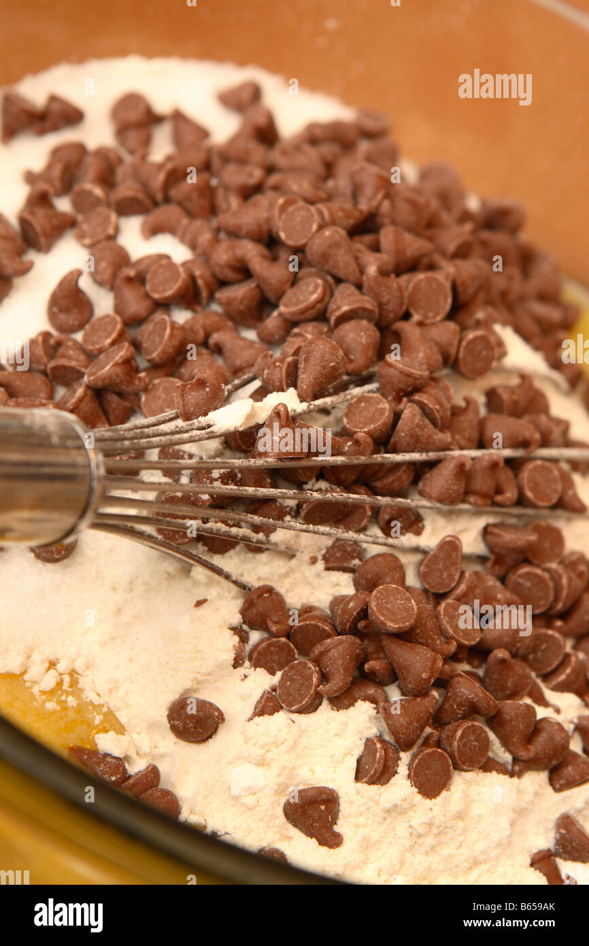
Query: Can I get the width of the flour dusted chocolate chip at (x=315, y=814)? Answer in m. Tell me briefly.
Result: I'd put it at 0.008 m.
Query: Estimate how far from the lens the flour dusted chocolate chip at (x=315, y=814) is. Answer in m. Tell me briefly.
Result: About 0.169 m.
